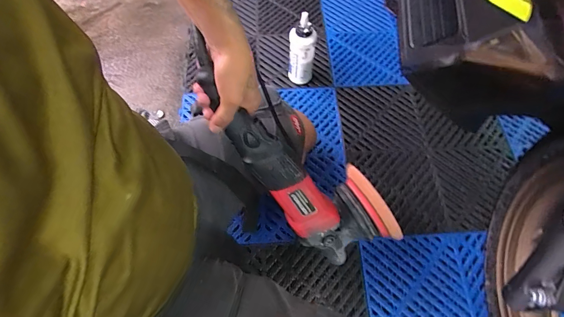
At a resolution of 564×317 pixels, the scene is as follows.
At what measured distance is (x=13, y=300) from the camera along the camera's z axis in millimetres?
180

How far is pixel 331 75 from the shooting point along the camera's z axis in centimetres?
89.3

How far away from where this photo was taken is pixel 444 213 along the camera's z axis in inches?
28.51

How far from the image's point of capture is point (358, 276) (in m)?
0.67

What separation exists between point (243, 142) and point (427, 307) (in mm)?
499

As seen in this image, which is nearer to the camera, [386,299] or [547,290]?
[547,290]

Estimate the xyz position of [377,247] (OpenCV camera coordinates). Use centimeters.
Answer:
(19.9, 18.5, 68.8)

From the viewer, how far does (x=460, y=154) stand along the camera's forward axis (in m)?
0.79

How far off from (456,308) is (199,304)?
1.737 ft

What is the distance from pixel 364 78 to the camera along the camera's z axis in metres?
0.90

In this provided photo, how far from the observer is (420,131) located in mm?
817

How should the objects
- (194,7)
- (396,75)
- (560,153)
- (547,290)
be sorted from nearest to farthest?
(194,7), (547,290), (560,153), (396,75)

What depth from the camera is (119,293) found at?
0.28 meters

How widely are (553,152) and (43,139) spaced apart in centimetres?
59.8

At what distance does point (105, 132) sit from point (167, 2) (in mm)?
979

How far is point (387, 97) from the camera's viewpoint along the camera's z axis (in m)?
0.86

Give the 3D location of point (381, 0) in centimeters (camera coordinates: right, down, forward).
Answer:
(30.9, -49.2, 102.8)

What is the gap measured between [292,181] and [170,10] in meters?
0.87

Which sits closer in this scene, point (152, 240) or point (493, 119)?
point (152, 240)

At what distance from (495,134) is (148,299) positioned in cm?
83.7

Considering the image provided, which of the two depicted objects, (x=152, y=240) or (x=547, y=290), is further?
(x=547, y=290)

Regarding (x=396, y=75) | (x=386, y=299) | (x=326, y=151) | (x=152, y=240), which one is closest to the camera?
(x=152, y=240)

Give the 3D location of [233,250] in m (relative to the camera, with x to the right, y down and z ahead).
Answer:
(-0.066, 0.126, 0.449)
